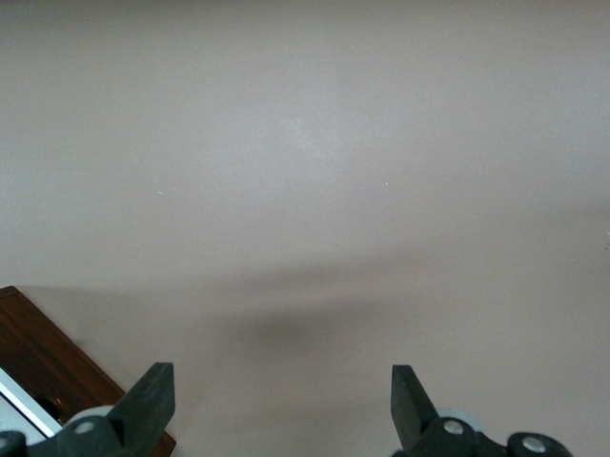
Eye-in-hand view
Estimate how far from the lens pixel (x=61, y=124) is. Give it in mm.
~527 mm
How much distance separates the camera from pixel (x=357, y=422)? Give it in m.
~0.601 m
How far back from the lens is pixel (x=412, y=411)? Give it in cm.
~12.0 cm
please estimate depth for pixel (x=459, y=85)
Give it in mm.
~526 mm
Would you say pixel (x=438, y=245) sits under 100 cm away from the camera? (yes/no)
yes
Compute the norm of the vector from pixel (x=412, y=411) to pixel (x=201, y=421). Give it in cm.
~57.7 cm
